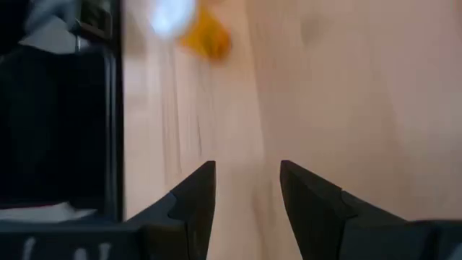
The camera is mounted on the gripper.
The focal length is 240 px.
1. From the camera's view, does the white cap @ (174, 15) add to the count of things on the gripper's right side?
no
2. In a 180-degree rotated copy of this photo, is the gripper to the right of the bottle @ (185, 24)?
no
